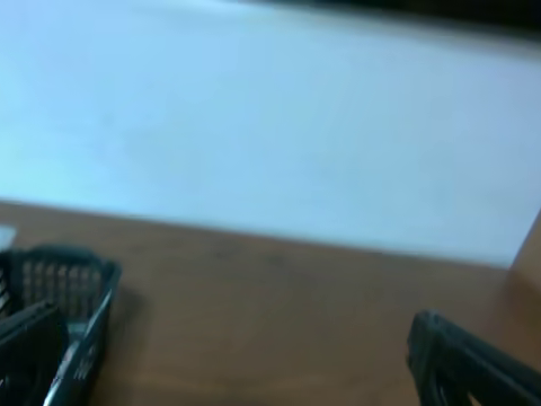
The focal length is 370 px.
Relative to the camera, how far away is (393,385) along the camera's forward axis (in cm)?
40.3

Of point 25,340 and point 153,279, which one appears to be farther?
point 153,279

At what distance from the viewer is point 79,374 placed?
0.279m

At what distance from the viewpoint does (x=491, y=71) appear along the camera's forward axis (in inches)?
23.31

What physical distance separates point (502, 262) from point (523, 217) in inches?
3.70

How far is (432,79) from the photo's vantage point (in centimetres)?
58.8

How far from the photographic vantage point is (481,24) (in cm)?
56.5

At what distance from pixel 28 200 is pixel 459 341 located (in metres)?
0.701

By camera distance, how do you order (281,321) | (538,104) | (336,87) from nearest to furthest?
(281,321) < (336,87) < (538,104)

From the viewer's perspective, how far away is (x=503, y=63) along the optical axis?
0.589m

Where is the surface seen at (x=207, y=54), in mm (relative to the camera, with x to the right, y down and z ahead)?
(-95, -223, 541)

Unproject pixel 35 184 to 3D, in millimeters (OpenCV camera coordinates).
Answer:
(-406, -32, 593)

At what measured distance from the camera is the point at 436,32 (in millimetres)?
562

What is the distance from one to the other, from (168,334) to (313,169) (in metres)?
0.356

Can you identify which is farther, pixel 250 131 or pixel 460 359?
pixel 250 131

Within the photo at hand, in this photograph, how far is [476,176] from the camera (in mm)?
657

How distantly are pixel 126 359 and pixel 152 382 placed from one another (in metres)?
0.040

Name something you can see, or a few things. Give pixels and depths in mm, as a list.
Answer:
- black basket (76,287): 361 mm
- pale wall (238,124): 585 mm
